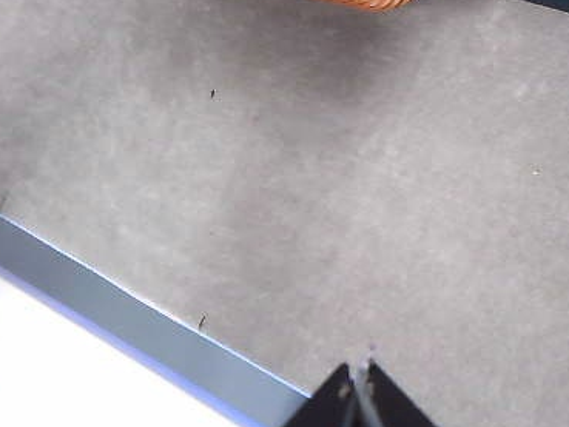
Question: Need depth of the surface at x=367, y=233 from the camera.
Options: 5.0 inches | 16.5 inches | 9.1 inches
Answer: 16.5 inches

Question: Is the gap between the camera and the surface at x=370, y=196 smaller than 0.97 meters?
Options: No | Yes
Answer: Yes

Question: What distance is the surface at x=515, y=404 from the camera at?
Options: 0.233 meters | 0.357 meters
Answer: 0.357 meters

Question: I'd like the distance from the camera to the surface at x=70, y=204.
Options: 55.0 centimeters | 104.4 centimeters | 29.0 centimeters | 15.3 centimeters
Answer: 55.0 centimeters

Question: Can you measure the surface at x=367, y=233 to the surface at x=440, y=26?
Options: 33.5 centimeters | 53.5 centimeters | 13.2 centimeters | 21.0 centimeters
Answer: 13.2 centimeters

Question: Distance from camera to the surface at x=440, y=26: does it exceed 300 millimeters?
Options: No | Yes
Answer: Yes

